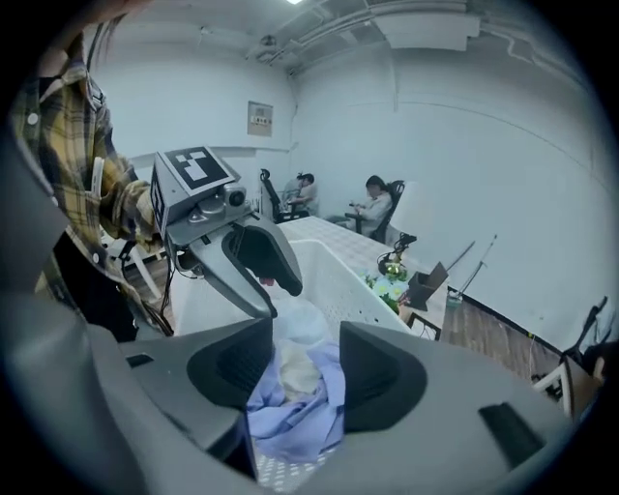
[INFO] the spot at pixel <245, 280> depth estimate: 12 centimetres
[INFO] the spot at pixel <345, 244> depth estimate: 74 centimetres
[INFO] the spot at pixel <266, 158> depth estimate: 199 centimetres
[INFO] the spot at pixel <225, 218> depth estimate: 14 centimetres
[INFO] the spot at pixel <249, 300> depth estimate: 11 centimetres
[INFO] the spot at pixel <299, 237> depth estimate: 78 centimetres
